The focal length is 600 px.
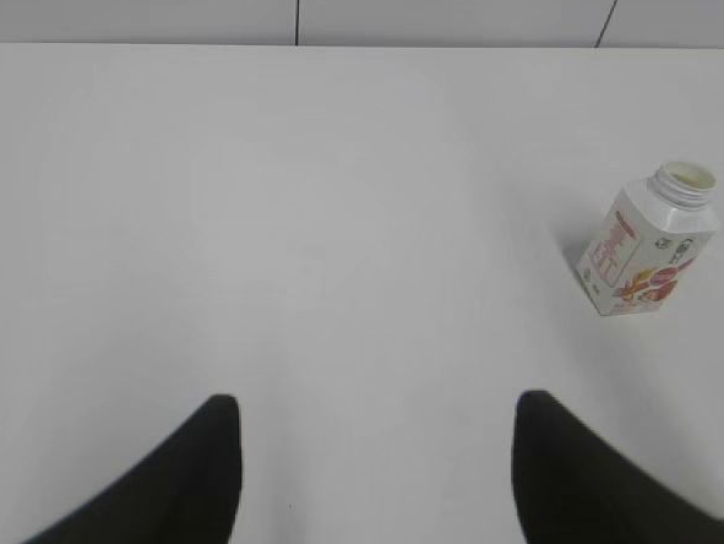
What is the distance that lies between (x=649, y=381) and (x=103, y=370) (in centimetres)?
37.1

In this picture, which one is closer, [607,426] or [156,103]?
[607,426]

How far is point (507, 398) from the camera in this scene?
0.41 metres

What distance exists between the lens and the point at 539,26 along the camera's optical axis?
72.3cm

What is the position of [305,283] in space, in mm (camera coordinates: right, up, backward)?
(-43, -9, -456)

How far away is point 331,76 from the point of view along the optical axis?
25.79 inches

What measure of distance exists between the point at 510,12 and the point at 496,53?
0.05 metres

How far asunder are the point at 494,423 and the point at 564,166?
11.91 inches

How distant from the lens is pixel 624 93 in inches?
27.05

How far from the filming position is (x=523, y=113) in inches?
25.33

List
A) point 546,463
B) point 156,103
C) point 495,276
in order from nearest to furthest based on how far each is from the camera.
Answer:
point 546,463, point 495,276, point 156,103

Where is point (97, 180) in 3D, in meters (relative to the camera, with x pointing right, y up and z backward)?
(-0.223, 0.077, -0.510)

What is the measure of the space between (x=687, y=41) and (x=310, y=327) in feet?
2.14

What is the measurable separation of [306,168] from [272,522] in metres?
0.31

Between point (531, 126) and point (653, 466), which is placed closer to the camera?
point (653, 466)

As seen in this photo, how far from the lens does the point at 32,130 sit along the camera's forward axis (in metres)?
0.55

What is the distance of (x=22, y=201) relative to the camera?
486 mm

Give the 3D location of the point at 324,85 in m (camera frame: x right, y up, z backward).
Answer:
(-0.041, 0.200, -0.643)

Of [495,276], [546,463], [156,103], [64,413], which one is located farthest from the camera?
[156,103]

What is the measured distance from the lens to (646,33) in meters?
0.75

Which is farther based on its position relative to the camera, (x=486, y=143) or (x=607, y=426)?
(x=486, y=143)

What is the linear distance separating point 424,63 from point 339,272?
0.34m

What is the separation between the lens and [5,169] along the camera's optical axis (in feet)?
1.67
